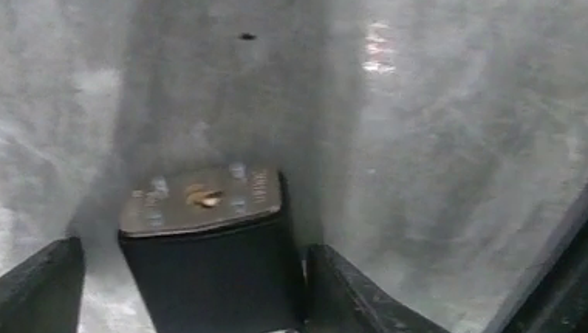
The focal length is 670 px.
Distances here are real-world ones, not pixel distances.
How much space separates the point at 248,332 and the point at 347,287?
3.7cm

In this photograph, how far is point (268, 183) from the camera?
0.132 metres

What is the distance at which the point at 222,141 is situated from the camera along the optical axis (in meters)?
0.133

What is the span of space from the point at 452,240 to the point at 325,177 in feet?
0.114

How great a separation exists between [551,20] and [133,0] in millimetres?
75

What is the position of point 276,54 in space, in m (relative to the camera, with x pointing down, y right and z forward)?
(-0.020, -0.004, 0.124)

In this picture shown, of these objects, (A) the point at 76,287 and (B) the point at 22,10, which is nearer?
(B) the point at 22,10

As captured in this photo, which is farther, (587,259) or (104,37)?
(587,259)

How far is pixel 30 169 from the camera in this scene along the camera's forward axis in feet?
0.436

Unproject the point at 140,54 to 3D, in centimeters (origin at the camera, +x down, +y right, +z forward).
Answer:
(-2.0, -2.9, 12.1)

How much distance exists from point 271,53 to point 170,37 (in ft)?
0.061

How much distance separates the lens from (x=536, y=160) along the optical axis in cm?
14.3

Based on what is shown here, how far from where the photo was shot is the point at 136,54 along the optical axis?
0.121m

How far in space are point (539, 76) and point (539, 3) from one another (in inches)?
0.58

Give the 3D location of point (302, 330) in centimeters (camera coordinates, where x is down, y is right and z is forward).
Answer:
(3.8, 0.1, 15.4)

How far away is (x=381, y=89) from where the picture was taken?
0.426 ft

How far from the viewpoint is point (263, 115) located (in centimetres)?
13.1

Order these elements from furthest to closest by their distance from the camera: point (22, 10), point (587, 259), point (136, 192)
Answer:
point (587, 259), point (136, 192), point (22, 10)

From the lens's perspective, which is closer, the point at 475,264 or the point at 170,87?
the point at 170,87

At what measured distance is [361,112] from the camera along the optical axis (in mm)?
132

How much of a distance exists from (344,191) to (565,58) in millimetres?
49

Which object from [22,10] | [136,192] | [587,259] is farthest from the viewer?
[587,259]

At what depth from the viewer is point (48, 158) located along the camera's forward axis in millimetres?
132
